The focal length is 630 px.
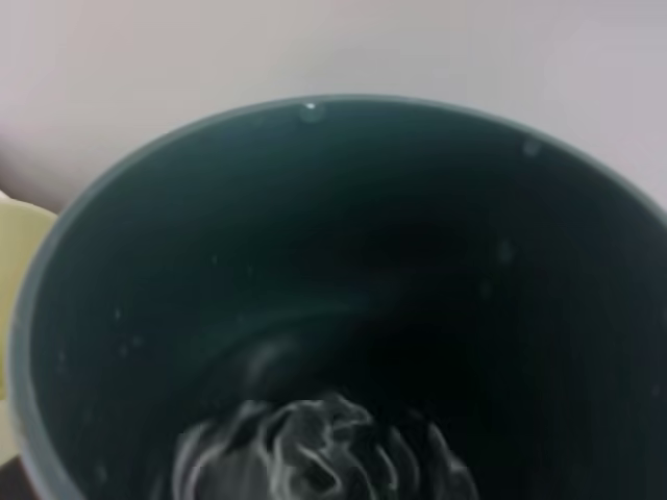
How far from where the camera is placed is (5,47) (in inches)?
14.21

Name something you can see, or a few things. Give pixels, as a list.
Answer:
- pale cup (16,272)
- teal cup (334,293)
